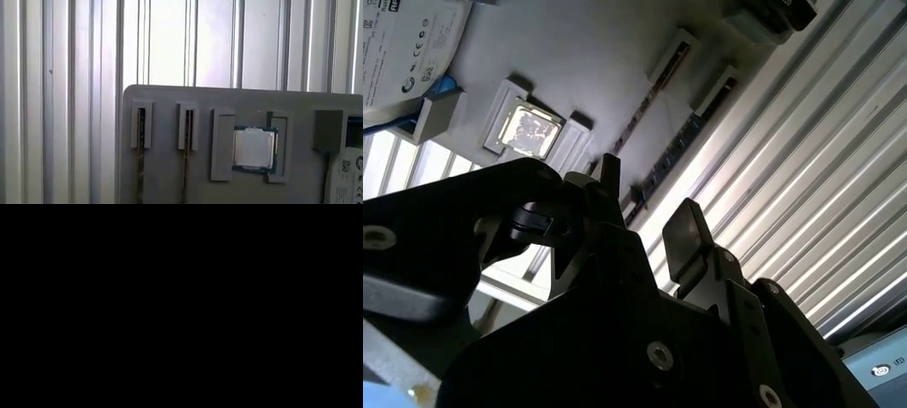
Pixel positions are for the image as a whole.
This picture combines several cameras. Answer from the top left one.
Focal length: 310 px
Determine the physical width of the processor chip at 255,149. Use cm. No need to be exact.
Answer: approximately 3 centimetres
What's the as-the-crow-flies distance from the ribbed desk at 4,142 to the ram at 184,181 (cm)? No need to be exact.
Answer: approximately 15 centimetres
